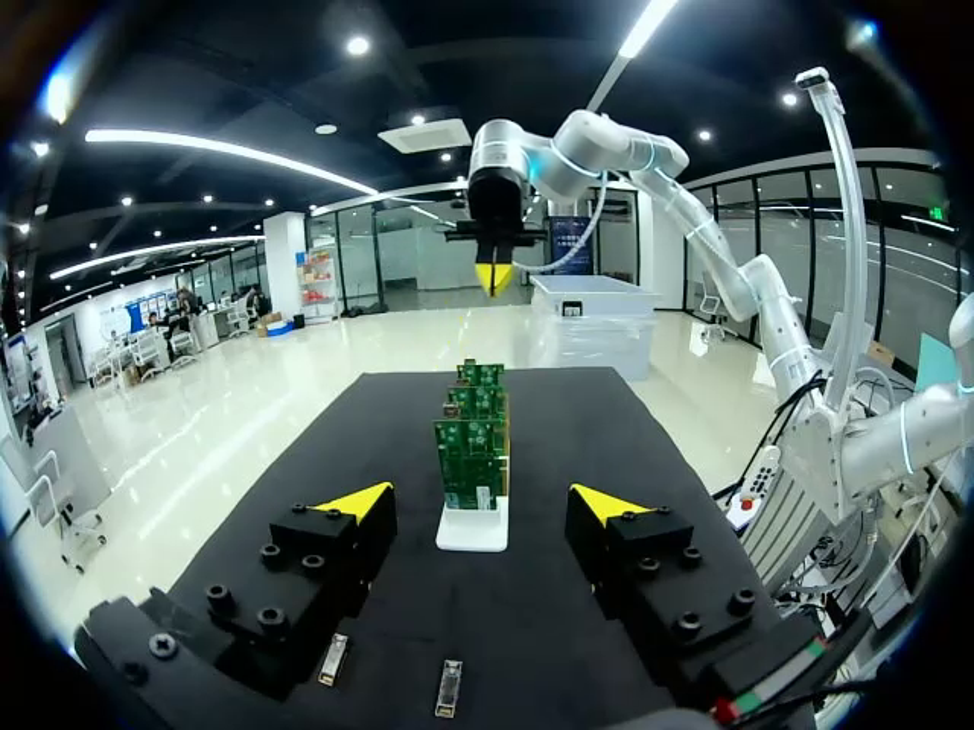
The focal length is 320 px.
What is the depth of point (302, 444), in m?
0.513
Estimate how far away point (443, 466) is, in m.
0.312
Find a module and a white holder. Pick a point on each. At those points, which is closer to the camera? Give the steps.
Module: pixel (472, 432), depth ~ 29.8 cm
White holder: pixel (467, 531), depth ~ 33.5 cm
Compare the depths: 29.8 < 33.5
Answer: module
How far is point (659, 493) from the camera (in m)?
0.370
